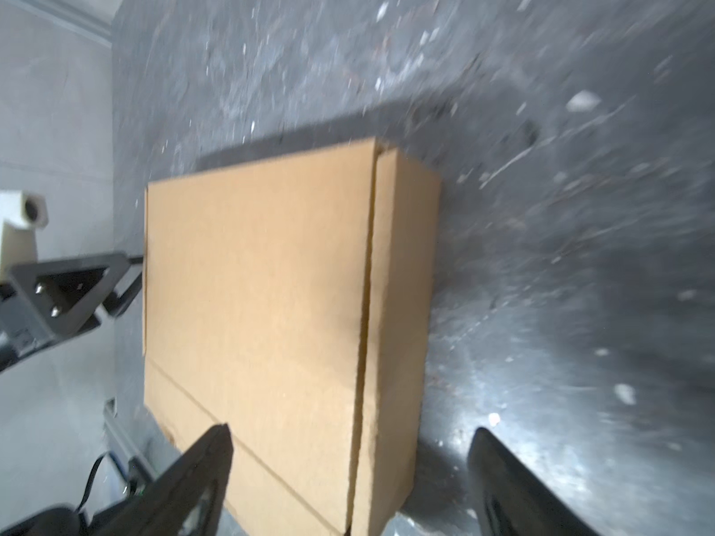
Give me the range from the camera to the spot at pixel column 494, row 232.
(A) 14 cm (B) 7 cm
A
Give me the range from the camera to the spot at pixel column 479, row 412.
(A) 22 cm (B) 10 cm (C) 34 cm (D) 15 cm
D
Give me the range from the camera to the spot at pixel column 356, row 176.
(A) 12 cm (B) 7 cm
A
